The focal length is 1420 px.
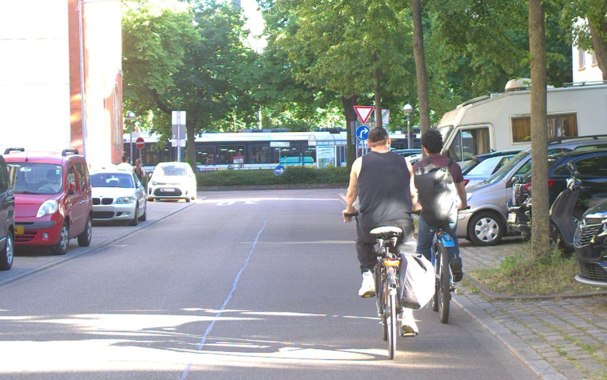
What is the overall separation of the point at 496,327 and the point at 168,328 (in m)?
2.90

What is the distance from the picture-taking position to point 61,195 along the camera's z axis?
25.1m

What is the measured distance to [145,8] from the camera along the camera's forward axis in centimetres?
7039

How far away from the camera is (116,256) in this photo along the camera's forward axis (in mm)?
24313

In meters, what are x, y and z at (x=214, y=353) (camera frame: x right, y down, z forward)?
(-0.69, 1.26, 11.05)

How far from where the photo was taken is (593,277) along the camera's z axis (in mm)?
13145

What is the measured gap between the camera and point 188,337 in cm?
1194

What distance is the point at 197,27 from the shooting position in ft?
217

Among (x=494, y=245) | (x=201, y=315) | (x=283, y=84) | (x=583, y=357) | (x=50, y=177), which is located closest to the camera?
(x=583, y=357)

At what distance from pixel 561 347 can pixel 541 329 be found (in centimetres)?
121

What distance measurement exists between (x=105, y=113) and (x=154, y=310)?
40681 mm

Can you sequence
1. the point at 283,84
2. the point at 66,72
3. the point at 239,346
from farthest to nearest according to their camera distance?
the point at 283,84 → the point at 66,72 → the point at 239,346

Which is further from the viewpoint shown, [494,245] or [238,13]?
[238,13]

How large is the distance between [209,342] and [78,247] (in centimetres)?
1407

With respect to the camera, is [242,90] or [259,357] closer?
[259,357]

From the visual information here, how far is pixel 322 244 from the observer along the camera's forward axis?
87.0 feet

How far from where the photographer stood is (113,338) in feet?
39.9

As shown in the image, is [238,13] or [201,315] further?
[238,13]

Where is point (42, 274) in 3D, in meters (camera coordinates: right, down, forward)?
(-3.75, 1.20, 20.50)

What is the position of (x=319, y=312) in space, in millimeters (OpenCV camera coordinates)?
(163, 1195, 13991)

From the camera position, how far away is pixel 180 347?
37.0 ft

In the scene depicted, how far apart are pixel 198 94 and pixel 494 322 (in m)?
62.4

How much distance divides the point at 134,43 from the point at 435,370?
2084 inches
